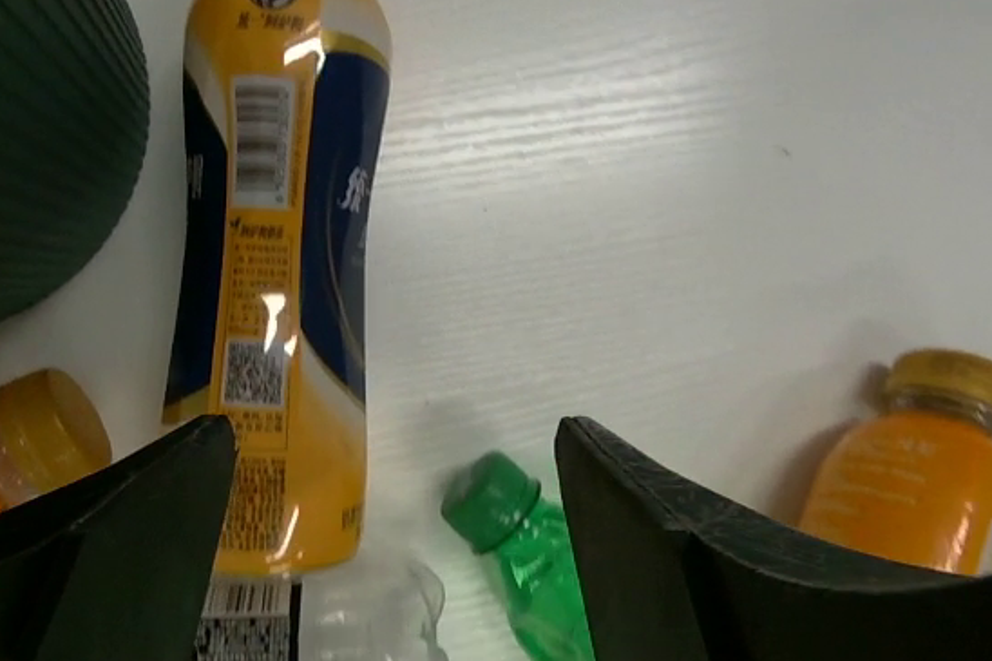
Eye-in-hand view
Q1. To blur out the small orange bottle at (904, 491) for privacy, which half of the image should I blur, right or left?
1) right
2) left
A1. 1

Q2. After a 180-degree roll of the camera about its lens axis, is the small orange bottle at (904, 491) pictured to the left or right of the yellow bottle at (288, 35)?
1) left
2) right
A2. 1

